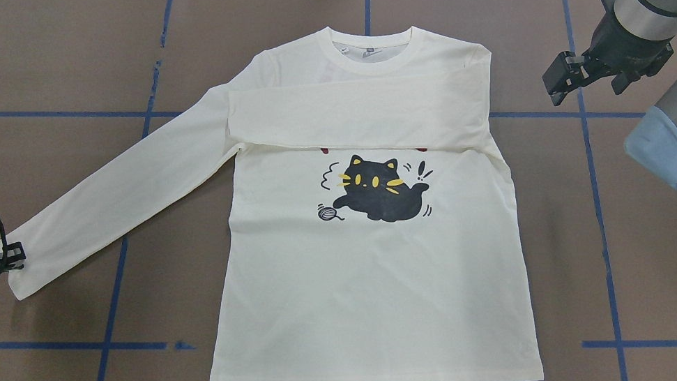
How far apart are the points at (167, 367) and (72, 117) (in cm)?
48.8
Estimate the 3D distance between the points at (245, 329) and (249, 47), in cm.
52.4
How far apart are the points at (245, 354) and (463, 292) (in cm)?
35.3
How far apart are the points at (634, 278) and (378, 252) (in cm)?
42.0
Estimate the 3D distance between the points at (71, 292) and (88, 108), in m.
0.33
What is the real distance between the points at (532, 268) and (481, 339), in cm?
14.4
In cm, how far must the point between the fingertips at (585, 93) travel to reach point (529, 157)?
20.0
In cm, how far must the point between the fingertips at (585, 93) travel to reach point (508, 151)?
20.6
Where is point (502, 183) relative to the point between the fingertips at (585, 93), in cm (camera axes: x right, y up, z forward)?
-7.8, -13.1, 15.8
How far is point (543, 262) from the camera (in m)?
0.81
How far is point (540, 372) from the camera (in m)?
0.74
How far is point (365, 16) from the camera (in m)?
0.98
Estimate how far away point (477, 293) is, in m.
0.79
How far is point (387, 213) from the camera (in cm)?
82.0
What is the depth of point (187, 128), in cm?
88.2
